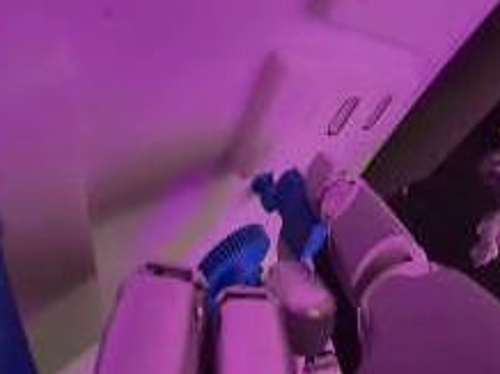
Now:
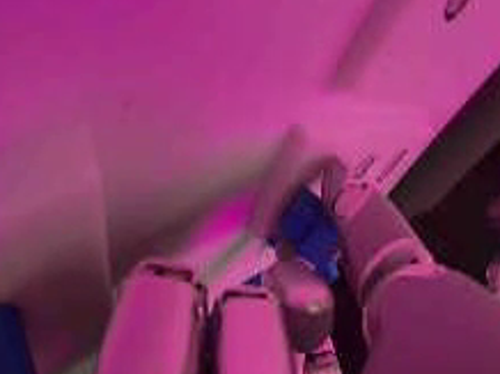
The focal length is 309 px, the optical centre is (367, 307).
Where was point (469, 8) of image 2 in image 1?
out of view
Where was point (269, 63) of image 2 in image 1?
out of view
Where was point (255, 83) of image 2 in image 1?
[231, 0]
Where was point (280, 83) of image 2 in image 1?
[256, 2]
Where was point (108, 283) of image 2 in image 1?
[85, 212]
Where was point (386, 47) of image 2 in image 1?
out of view
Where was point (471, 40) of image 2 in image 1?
out of view
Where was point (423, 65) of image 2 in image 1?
out of view
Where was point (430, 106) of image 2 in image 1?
[414, 50]
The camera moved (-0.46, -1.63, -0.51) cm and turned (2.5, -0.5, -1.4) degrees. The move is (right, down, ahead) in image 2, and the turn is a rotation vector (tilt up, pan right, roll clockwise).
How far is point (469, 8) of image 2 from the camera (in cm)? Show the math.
In image 1: out of view, so can't triangulate
Depth ~ 9.1 cm
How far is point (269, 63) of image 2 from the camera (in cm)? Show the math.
In image 1: out of view, so can't triangulate
Depth ~ 6.7 cm
